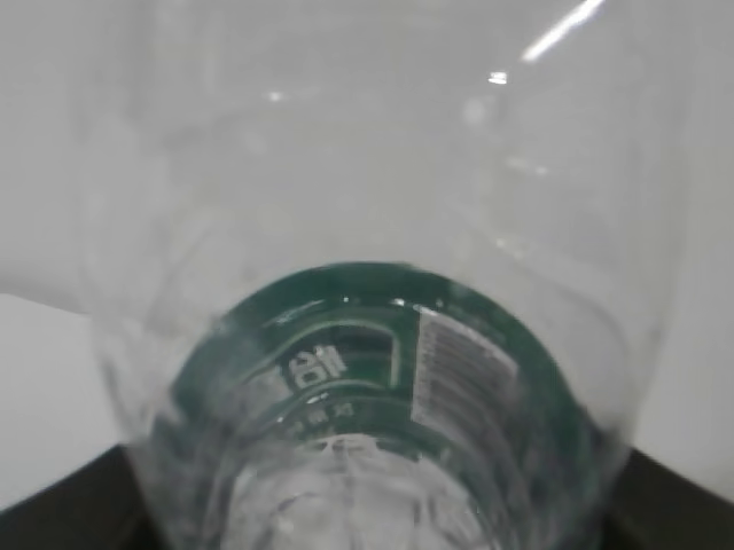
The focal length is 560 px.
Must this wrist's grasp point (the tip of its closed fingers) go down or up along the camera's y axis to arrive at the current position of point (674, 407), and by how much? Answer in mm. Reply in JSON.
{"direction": "down", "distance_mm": 85}

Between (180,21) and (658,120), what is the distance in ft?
1.014

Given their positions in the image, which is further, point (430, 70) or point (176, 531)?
point (430, 70)

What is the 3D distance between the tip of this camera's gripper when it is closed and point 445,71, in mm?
288

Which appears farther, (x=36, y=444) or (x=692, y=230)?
(x=692, y=230)

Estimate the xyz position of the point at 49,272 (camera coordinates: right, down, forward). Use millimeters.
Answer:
(-222, 12, 393)

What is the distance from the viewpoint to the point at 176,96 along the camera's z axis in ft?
1.155

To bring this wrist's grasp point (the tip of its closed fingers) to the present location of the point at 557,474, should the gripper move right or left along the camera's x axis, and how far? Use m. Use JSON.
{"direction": "right", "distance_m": 0.028}

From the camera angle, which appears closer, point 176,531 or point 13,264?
point 176,531

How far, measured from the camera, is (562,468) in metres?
0.080

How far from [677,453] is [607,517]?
431mm

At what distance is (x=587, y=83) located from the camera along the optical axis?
1.192ft

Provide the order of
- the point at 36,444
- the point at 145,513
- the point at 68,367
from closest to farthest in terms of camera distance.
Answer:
the point at 145,513 → the point at 36,444 → the point at 68,367

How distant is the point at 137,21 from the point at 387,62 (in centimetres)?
15.6

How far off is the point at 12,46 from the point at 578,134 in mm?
352

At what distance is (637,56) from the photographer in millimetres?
359

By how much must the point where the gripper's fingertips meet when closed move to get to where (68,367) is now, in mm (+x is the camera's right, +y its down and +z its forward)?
(-181, 43, 221)

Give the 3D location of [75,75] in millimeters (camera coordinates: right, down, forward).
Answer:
(-179, -109, 344)

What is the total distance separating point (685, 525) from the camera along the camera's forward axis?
0.202ft

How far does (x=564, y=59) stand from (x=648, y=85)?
55 mm

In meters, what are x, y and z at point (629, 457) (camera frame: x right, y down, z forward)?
(0.036, 0.028, 0.079)

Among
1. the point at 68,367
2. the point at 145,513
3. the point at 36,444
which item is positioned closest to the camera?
the point at 145,513

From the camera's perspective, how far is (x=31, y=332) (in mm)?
361

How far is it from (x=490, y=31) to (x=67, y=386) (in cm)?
33.6

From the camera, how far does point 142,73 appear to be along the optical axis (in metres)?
0.349

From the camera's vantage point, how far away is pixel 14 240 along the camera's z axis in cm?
38.5

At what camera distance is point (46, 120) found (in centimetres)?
35.3
